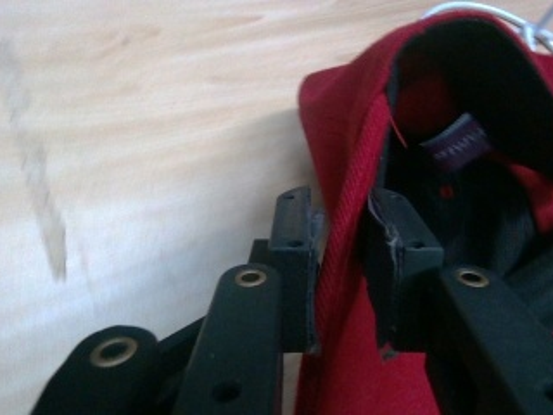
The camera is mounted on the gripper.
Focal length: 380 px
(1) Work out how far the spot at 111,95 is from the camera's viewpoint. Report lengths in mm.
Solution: Roughly 213 mm
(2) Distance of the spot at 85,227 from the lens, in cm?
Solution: Roughly 17.4 cm
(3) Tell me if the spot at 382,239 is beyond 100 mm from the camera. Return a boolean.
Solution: False
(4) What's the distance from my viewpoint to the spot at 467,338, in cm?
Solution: Roughly 5.8 cm
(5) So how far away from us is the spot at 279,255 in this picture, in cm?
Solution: Roughly 7.9 cm
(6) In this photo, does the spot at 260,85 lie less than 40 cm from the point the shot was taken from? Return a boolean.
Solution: True
